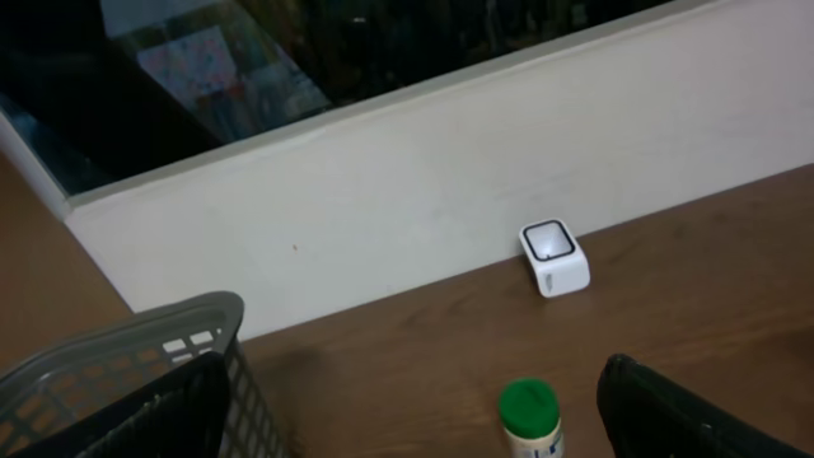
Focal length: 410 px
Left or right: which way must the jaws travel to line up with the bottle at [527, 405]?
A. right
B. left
A
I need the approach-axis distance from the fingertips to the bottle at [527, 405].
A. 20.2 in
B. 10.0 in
B
